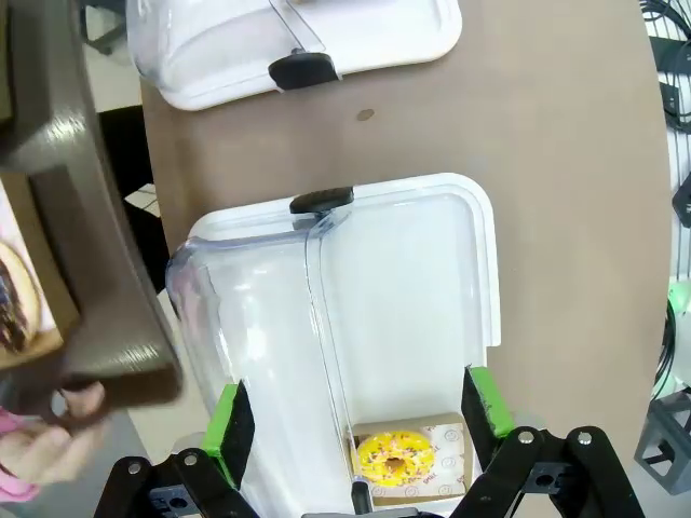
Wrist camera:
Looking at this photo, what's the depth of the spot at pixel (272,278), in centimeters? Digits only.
40.3
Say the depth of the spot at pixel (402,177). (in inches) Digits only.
14.5
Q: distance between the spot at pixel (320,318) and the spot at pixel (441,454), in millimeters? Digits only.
233
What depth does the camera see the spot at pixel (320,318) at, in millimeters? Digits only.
408
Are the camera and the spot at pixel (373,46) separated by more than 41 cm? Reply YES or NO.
NO
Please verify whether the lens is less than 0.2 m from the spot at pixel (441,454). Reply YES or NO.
NO
